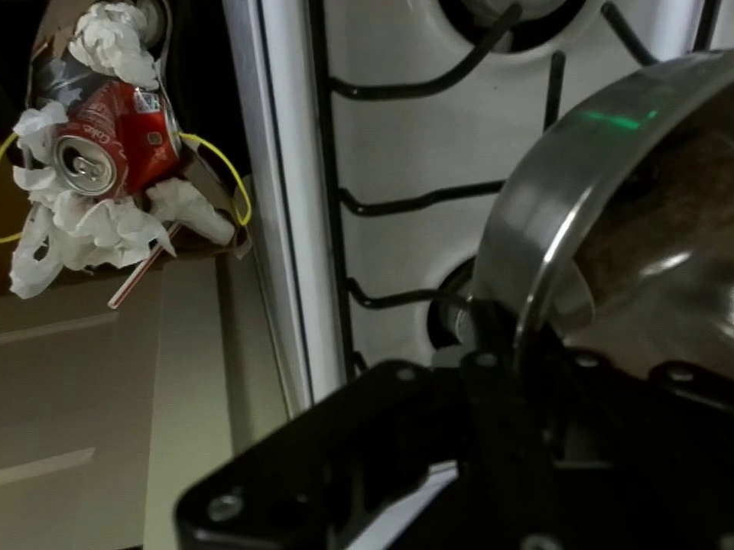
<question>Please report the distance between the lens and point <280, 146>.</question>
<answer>0.294 m.</answer>
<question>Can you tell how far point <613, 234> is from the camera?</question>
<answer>0.206 m.</answer>
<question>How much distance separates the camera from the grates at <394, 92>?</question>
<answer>0.258 m.</answer>
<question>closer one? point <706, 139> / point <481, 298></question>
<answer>Point <481, 298>.</answer>
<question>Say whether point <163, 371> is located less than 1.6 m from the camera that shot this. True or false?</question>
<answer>True.</answer>
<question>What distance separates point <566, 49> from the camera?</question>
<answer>0.321 m.</answer>
